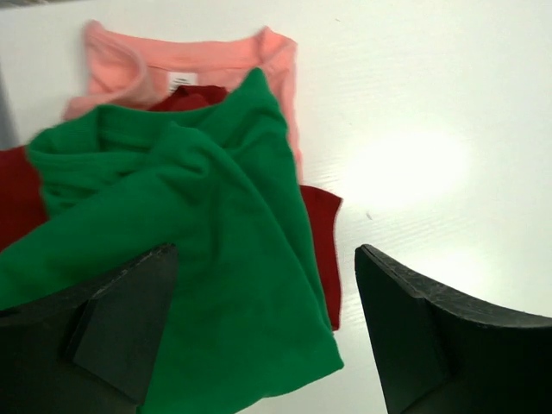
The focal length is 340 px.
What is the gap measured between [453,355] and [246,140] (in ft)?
0.57

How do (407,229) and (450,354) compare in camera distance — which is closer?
(450,354)

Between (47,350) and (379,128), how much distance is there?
12.72 inches

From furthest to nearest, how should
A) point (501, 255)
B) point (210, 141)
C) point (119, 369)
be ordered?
point (501, 255) > point (210, 141) > point (119, 369)

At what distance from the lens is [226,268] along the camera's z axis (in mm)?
218

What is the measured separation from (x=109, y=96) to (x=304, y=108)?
0.547ft

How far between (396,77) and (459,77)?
0.239 ft

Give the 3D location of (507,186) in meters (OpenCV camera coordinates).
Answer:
(0.247, -0.027, 0.360)

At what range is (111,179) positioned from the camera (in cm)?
19.4

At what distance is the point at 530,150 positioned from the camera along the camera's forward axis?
1.203ft

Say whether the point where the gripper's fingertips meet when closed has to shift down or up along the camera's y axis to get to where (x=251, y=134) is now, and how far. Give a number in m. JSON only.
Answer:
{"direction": "up", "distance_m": 0.066}

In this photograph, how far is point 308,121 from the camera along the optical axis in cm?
32.0

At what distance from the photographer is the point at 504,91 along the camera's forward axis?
362 millimetres

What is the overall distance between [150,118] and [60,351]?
0.16m

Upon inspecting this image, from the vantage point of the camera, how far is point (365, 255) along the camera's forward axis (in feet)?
0.44

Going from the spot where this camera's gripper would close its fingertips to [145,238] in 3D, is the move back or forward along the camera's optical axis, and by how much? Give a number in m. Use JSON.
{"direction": "forward", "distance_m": 0.033}

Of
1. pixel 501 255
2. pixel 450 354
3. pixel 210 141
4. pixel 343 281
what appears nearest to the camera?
pixel 450 354

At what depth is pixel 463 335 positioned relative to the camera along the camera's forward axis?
0.06 m

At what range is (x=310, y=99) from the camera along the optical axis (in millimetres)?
321

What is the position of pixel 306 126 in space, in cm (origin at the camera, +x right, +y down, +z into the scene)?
(2.7, -8.1, 32.0)

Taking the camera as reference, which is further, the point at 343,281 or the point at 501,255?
the point at 501,255

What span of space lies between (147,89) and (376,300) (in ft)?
0.78

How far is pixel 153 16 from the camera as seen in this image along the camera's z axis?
0.965 feet

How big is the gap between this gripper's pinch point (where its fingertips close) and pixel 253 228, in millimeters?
70

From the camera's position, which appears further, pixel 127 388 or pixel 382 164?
pixel 382 164

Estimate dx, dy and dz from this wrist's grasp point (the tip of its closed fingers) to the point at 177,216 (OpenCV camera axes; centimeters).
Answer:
(-5.3, -1.4, 4.6)

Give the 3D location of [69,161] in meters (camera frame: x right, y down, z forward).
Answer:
(-0.118, -0.028, 0.189)
